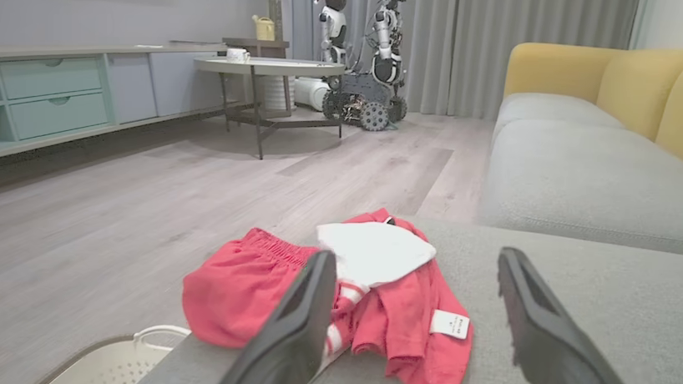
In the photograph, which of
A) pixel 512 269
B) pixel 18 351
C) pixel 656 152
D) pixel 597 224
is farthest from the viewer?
pixel 656 152

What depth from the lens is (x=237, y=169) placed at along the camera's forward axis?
2.02 metres

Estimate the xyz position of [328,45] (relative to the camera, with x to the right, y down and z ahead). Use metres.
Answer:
(-0.094, -1.227, 3.618)

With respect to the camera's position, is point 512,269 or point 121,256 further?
point 121,256

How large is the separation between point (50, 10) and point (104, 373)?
6.687 ft

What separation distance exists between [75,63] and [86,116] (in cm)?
21.7

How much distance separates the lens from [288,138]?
265.1 centimetres

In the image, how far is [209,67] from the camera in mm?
2181

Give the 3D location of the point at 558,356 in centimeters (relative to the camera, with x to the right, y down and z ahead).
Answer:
(3.9, 3.0, 6.7)

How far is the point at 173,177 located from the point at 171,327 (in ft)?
4.48

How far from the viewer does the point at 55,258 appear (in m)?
1.23

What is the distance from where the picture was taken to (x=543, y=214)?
682mm

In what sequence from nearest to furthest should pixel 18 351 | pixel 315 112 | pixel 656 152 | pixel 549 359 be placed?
pixel 549 359
pixel 18 351
pixel 656 152
pixel 315 112

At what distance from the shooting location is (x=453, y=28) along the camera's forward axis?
3.55 metres

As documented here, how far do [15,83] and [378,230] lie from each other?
1809 millimetres

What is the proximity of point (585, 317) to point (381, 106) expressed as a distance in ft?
8.99

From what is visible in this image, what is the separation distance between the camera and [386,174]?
2000mm

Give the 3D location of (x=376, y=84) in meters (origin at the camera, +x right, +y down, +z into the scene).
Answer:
(0.259, -0.778, 3.056)

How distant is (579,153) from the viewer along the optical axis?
980 mm

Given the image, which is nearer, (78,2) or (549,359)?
(549,359)

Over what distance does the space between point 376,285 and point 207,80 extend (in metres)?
2.48

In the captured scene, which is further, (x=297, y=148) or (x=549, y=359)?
(x=297, y=148)

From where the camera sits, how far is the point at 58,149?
2.31 metres
